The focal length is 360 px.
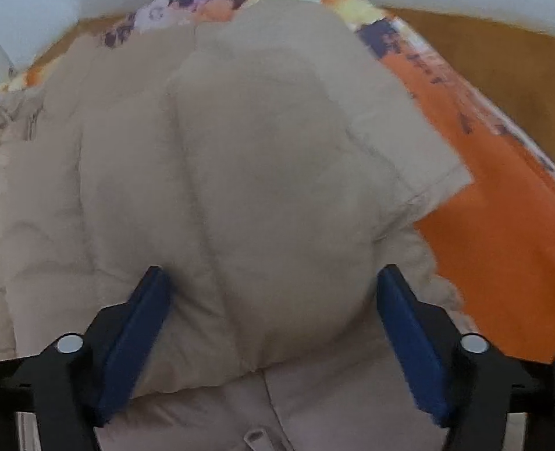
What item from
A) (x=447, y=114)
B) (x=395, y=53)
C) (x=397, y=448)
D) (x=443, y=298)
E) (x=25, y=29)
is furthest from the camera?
(x=25, y=29)

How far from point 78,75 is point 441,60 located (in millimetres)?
293

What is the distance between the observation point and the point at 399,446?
10.3 cm

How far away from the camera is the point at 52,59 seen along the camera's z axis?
1.346 feet

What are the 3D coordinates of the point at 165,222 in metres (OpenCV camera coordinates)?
(-0.036, -0.001, 0.114)

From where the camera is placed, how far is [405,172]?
13.5 centimetres

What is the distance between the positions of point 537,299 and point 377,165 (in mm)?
99

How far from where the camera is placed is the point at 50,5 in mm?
409

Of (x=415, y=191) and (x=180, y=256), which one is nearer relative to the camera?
(x=180, y=256)

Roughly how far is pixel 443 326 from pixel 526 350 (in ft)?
0.265

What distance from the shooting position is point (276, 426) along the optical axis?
0.118 meters

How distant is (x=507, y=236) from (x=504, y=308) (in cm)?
3.7

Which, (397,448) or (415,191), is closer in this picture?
(397,448)

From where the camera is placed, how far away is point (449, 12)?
27.4 cm

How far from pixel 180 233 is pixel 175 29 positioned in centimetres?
21.7

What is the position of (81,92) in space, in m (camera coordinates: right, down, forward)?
(-0.159, -0.104, 0.245)

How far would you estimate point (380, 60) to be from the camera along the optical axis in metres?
0.231

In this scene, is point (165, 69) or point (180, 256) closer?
point (180, 256)

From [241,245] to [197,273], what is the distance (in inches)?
0.65

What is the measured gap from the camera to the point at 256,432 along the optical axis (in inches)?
4.64

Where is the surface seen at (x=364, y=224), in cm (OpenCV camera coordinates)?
(2.8, 0.0, 11.5)

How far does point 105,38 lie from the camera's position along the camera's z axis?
32.5cm

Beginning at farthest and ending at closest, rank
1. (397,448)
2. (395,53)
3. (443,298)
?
(395,53)
(443,298)
(397,448)
